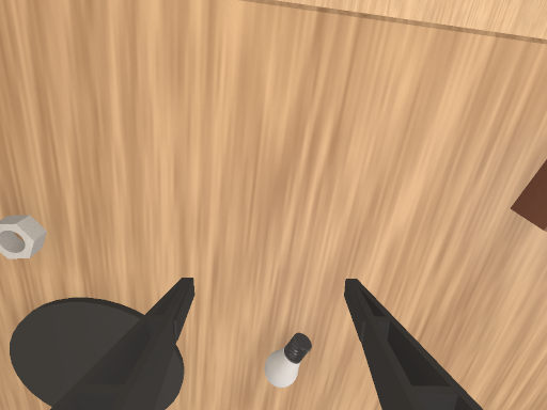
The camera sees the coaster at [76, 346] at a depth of 0.198 m.
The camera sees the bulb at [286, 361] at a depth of 0.186 m.
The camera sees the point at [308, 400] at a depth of 0.222 m.
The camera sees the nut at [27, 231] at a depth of 0.161 m.
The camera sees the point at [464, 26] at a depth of 0.885 m.
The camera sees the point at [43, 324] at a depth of 0.191 m.
